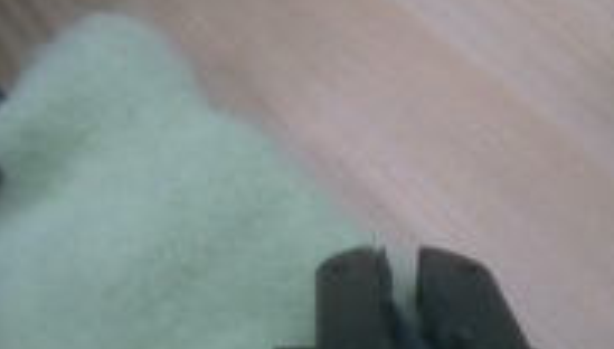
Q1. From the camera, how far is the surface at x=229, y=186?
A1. It's about 0.114 m away.

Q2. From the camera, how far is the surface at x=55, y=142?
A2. It's about 0.128 m away.

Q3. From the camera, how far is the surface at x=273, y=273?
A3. It's about 0.103 m away.

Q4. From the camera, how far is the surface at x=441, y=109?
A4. It's about 0.164 m away.

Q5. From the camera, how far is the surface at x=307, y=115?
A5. It's about 0.169 m away.

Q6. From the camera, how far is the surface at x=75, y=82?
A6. It's about 0.128 m away.

